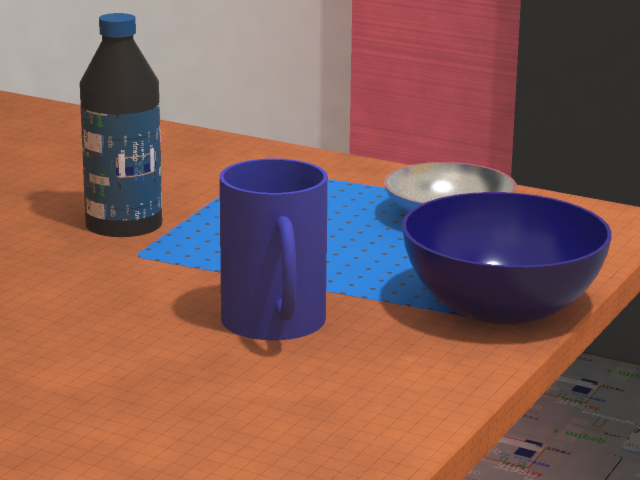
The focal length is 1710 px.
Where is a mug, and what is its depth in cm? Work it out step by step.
Location: (273, 248)
Opposite edges: (273, 158), (273, 339)
Apparent size = 339 - 158 = 181 px
Actual size ≈ 13.8 cm
Distance = focal length · actual size / apparent size = 1710 · 13.8 / 181 = 130.4 cm
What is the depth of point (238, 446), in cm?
110.7
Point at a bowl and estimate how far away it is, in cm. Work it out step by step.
Location: (505, 242)
Opposite edges: (407, 251), (602, 264)
Apparent size = √((602 - 407)² + (264 - 251)²) = 195 px
Actual size ≈ 14.4 cm
Distance = focal length · actual size / apparent size = 1710 · 14.4 / 195 = 126.3 cm
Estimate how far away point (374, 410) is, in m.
1.16
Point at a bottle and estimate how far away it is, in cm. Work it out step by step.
Location: (120, 135)
Opposite edges: (117, 13), (123, 236)
Apparent size = √((123 - 117)² + (236 - 13)²) = 223 px
Actual size ≈ 18.7 cm
Distance = focal length · actual size / apparent size = 1710 · 18.7 / 223 = 143.4 cm
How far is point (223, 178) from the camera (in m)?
1.25
